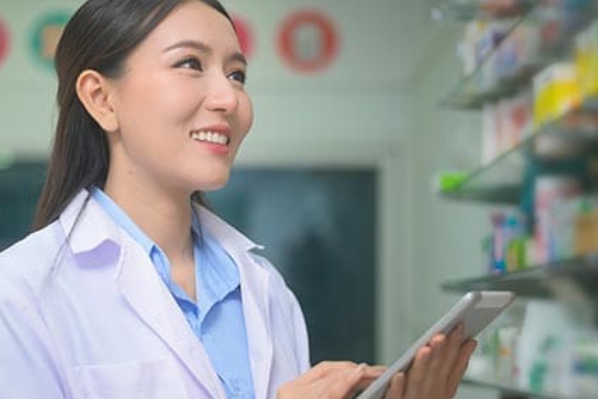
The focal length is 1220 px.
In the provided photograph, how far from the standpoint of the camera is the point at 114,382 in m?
1.60

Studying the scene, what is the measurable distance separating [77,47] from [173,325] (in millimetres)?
458

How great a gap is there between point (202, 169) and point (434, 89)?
442 cm

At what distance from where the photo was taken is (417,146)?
6868 millimetres

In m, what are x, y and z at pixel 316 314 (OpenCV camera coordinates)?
(0.10, 0.66, 7.06)

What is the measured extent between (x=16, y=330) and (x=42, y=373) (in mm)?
64

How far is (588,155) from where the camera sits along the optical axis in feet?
5.34

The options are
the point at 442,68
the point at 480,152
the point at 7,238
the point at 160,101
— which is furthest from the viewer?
the point at 7,238

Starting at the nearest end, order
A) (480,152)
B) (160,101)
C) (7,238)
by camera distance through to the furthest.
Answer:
(160,101)
(480,152)
(7,238)

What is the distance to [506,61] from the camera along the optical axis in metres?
2.23

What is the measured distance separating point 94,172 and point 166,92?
0.77 ft

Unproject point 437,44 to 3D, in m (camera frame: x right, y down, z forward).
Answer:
(0.66, -0.75, 5.94)

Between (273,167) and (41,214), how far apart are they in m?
5.24

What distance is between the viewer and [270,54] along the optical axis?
23.3 ft

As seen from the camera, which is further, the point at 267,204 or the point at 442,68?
the point at 267,204

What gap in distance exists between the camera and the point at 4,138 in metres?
6.92

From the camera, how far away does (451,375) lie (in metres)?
1.63

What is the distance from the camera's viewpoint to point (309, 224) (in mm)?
7063

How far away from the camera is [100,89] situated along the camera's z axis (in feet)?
5.92

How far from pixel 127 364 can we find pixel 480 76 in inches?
43.2

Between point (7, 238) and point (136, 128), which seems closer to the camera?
point (136, 128)

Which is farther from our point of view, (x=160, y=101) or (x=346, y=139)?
(x=346, y=139)

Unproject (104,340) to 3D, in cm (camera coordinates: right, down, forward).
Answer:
(-26, 19, 164)
